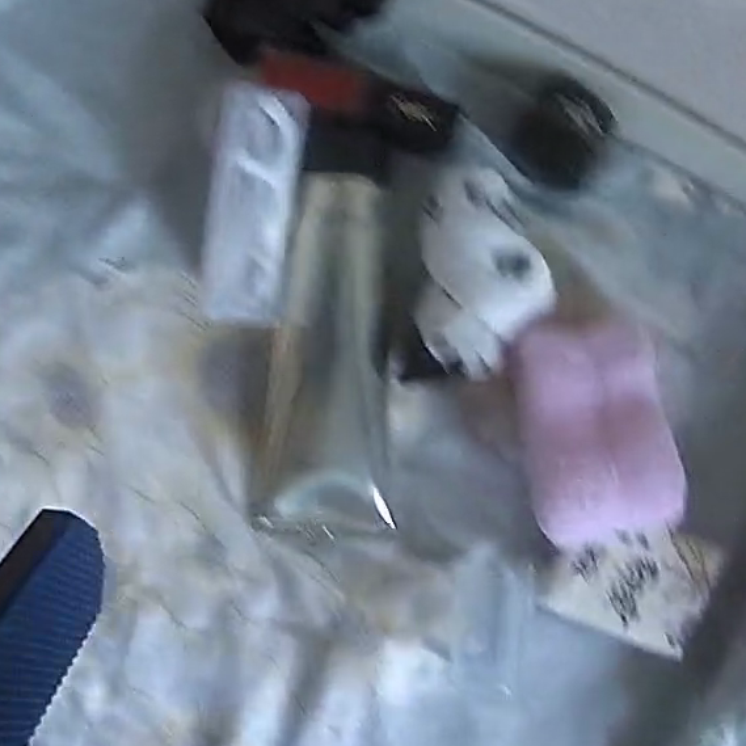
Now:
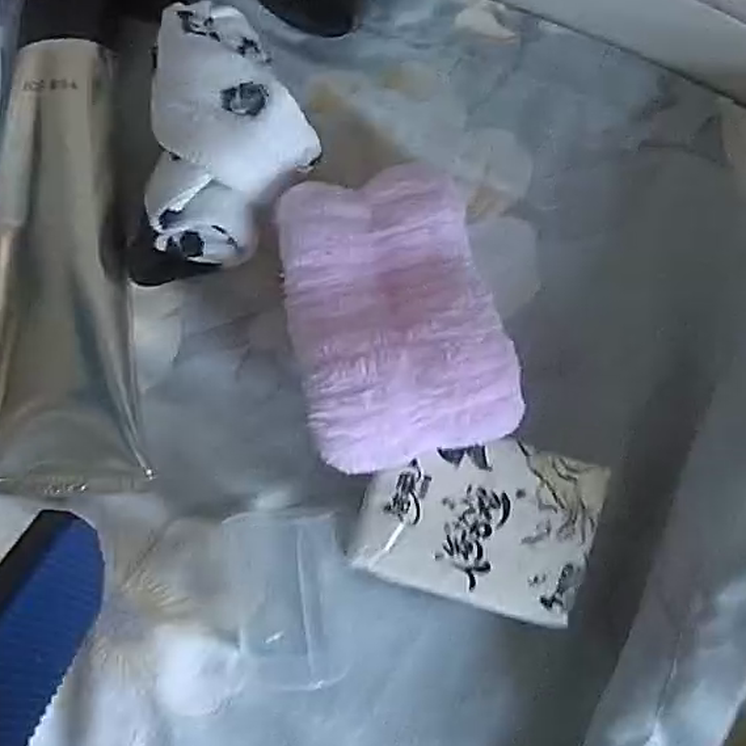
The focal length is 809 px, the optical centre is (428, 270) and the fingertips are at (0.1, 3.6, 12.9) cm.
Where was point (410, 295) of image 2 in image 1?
[617, 424]
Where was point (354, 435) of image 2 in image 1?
[566, 518]
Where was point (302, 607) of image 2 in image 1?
[494, 631]
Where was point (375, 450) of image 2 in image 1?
[578, 529]
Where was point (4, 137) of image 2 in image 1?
[295, 251]
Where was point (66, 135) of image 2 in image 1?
[352, 259]
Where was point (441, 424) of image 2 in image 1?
[627, 516]
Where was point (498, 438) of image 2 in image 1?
[658, 527]
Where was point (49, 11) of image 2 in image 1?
[333, 144]
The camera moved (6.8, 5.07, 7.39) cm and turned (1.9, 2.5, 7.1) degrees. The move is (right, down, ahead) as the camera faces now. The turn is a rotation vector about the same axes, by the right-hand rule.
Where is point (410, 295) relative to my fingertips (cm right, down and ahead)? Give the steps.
In image 1: (617, 424)
Lens distortion: small
Corrected for the turn = (617, 424) rotated by (-1.9, -2.5, -7.1) degrees = (600, 428)
Parallax in x = 600 - 410 = 190 px
Pixels from centre = 600 - 428 = 172 px
Depth = (focal length · move right - pixels from centre · move ahead) / parallax = (809 · 6.8 - 172 · 7.39) / 190 = (5501.2 - 1271.08) / 190 = 4230.12 / 190 = 22.3 cm
Right of the camera = (x - centre x) · depth / focal length = (410 - 428) · 22.3 / 809 = -0.5 cm
Down from the camera = (y - centre y) · depth / focal length = (295 - 270) · 22.3 / 809 = 0.7 cm
From the fingertips = (right, down, depth) - fingertips = (-0.5, 0.7, 22.3) - (0.1, 3.6, 12.9) = (-0.6, -2.9, 9.4) cm
Between the fingers? no
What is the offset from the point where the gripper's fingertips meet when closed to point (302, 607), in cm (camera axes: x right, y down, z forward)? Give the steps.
In image 1: (494, 631)
Lens distortion: too large to triangulate
Estimated depth ≈ 22.1 cm
Right of the camera ≈ -3.7 cm
Down from the camera ≈ 9.9 cm
From the fingertips = (right, down, depth) - fingertips = (-3.7, 9.9, 22.1) - (0.1, 3.6, 12.9) = (-3.8, 6.3, 9.2) cm
Between the fingers? no
